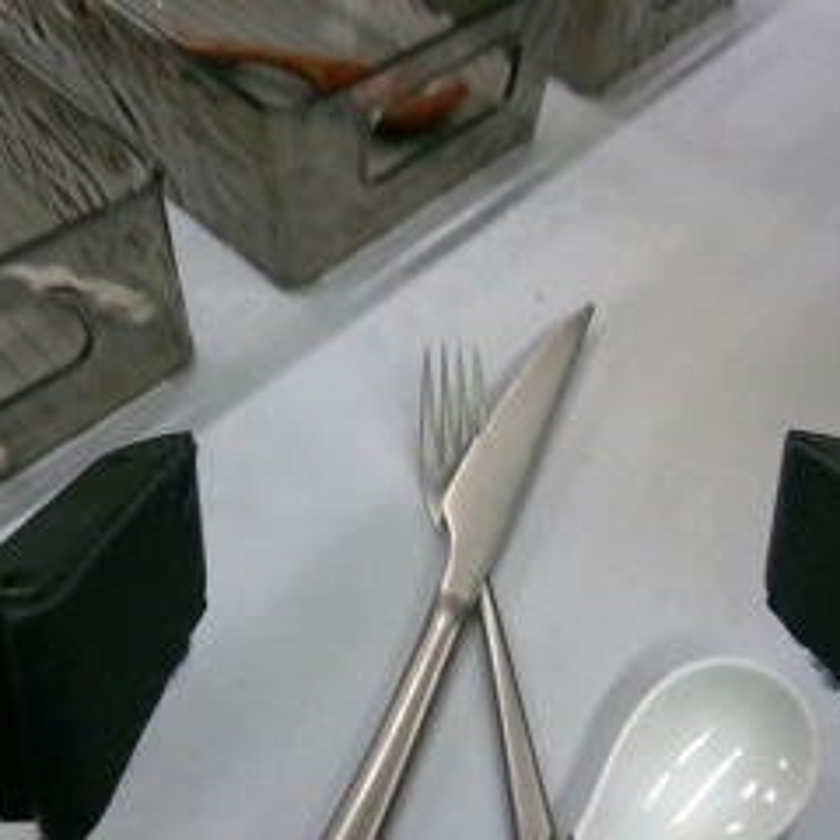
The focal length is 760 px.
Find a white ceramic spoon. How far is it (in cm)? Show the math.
Pixel: (708, 764)
Edge pixels: (610, 749), (817, 749)
Apparent size = 817 - 610 = 207 px
Real size ≈ 5.1 cm
Distance from the camera = focal length · real size / apparent size = 760 · 5.1 / 207 = 18.7 cm
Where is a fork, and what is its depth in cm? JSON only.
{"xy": [446, 397], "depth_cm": 26.0}
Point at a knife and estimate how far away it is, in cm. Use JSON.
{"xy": [491, 474], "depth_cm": 23.7}
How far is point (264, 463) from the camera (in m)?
0.24
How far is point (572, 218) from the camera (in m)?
0.32
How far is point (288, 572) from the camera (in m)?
0.22
